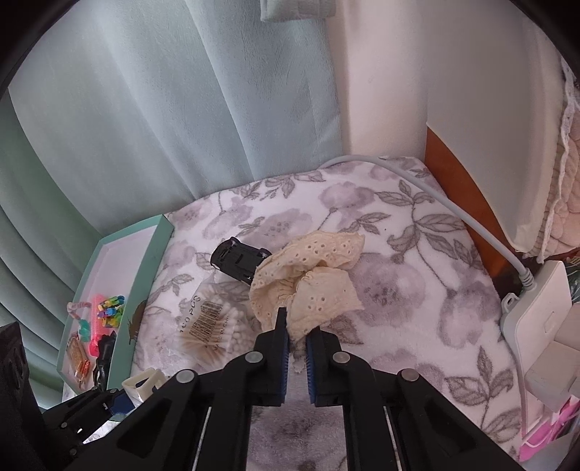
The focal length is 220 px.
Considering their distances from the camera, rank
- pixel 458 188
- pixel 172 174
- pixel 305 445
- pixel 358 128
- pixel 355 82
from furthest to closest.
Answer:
pixel 172 174, pixel 358 128, pixel 355 82, pixel 458 188, pixel 305 445

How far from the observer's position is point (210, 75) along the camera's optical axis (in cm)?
16.7

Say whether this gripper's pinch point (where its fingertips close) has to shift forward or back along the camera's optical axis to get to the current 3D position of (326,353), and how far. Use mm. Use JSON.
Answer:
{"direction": "back", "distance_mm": 48}

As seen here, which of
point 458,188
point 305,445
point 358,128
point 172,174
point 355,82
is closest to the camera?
point 305,445

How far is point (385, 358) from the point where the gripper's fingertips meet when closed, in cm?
7.5

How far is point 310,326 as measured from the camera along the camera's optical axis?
9.8cm

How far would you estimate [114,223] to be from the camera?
0.341 meters

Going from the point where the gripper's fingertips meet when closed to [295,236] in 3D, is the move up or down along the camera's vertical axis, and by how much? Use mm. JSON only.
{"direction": "up", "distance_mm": 56}

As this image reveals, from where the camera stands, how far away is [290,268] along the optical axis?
0.131 m

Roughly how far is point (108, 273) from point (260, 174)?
0.334 meters

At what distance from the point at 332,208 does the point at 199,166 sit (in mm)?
193

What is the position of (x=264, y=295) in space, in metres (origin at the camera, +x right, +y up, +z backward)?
(-0.019, -0.026, -0.142)

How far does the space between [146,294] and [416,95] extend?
432mm

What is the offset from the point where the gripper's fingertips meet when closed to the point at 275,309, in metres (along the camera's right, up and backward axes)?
(-0.013, 0.003, -0.006)

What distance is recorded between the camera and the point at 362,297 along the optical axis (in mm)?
172

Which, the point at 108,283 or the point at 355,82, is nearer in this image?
the point at 355,82

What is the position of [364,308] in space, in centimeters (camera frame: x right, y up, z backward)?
(5.5, -4.2, -16.6)

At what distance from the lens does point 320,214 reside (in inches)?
9.35

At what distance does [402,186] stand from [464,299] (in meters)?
0.147

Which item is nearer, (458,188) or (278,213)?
(458,188)

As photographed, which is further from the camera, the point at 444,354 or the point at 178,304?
the point at 178,304

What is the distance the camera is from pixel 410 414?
0.156 ft

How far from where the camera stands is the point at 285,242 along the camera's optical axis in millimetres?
229

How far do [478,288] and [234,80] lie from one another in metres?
0.303

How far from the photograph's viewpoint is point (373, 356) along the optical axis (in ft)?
0.468

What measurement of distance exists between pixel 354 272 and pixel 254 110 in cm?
20.1

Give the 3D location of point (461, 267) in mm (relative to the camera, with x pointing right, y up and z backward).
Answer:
(148, -11, -157)
